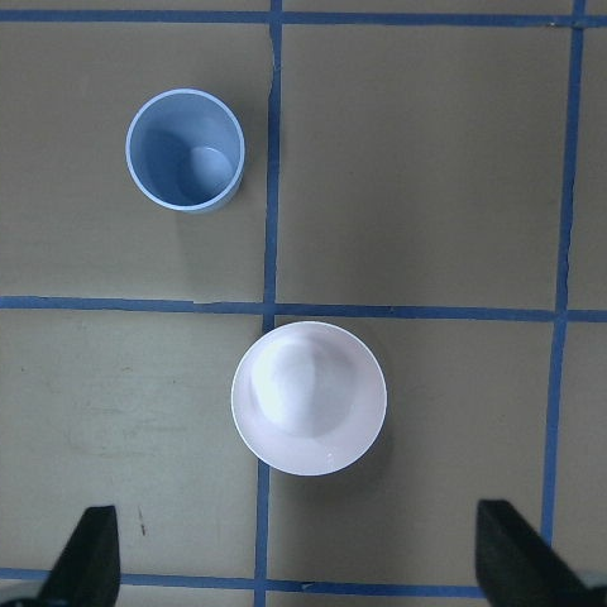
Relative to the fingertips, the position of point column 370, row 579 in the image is lower.
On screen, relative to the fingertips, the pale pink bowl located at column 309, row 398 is higher.
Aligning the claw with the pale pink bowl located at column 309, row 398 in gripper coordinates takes 4cm to the right and 6cm down.
